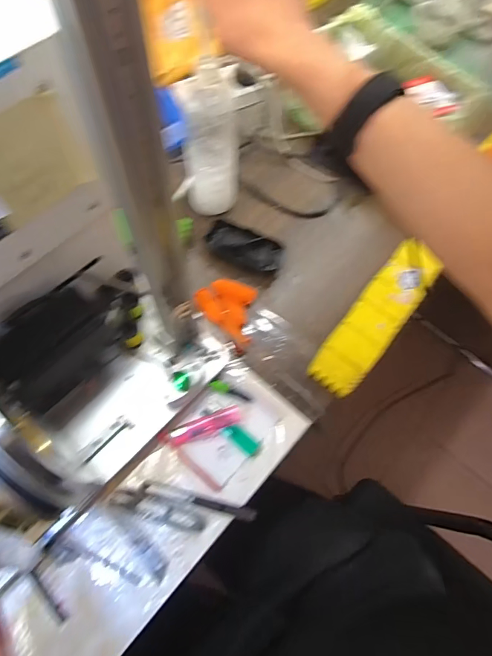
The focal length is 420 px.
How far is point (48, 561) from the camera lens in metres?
0.428

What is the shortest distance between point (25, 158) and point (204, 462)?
1.146ft

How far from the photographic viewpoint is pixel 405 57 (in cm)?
66.1

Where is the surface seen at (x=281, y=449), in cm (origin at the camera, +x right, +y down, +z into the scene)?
(4.1, 14.1, 48.5)

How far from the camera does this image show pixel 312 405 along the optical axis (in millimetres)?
506

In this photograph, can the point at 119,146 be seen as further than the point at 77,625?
No

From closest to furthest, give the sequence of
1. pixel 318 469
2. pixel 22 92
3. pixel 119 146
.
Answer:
1. pixel 119 146
2. pixel 22 92
3. pixel 318 469

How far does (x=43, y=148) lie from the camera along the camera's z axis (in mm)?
288

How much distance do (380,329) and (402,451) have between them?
715mm

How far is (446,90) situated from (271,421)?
0.570 m

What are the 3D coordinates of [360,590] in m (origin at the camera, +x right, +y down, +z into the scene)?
(0.144, 0.332, 0.528)

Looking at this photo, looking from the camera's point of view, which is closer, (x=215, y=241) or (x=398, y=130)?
(x=398, y=130)

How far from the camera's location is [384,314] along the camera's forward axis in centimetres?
55.1

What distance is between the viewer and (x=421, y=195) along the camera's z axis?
0.968 ft

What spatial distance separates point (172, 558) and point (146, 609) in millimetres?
50

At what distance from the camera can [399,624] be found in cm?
51.6

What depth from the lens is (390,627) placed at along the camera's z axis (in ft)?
1.686

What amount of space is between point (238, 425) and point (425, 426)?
78.5 centimetres

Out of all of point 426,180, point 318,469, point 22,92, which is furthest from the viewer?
point 318,469

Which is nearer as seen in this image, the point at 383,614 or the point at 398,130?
the point at 398,130

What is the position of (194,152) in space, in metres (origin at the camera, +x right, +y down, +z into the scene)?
(-0.070, -0.237, 0.564)

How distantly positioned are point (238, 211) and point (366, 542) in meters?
0.491

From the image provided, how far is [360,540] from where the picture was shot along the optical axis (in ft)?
1.795
